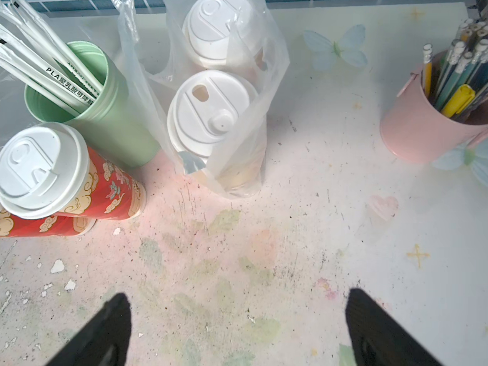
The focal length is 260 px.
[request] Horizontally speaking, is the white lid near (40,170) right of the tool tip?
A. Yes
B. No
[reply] B.
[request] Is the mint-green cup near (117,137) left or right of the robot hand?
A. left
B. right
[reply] A.
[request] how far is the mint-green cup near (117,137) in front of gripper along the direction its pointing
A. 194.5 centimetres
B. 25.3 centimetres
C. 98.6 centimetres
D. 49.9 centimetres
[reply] B.
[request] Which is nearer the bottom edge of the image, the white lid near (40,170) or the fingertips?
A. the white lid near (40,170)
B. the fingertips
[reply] B.
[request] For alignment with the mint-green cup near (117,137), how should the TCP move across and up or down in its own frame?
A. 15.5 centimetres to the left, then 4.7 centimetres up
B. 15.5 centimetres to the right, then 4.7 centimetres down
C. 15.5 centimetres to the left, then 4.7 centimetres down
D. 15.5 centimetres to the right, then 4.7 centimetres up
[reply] C.
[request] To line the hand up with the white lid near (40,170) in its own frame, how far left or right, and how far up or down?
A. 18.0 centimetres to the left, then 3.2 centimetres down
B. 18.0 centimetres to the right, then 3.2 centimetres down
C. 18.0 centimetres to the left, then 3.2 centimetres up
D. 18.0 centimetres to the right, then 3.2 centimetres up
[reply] A.
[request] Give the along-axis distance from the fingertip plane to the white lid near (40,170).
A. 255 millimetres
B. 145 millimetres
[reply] B.
